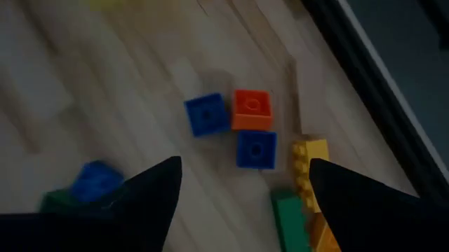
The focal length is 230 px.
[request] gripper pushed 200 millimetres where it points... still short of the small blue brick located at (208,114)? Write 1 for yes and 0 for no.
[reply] 0
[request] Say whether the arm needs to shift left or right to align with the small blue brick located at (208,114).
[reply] left
